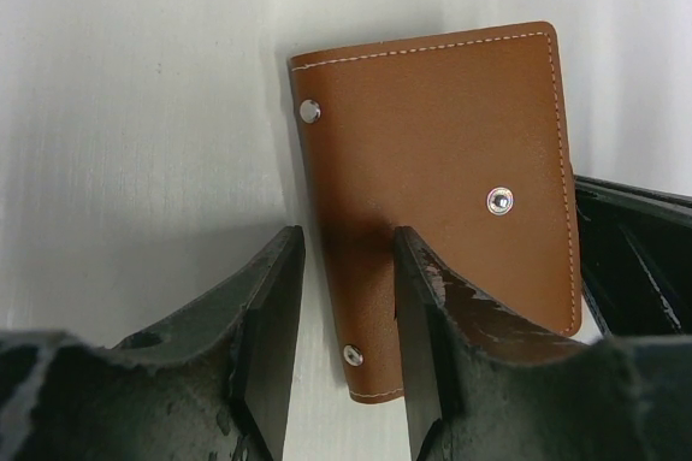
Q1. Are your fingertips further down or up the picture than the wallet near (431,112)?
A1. down

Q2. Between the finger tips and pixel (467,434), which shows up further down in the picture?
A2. pixel (467,434)

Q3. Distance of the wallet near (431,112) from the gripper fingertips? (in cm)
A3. 4.4

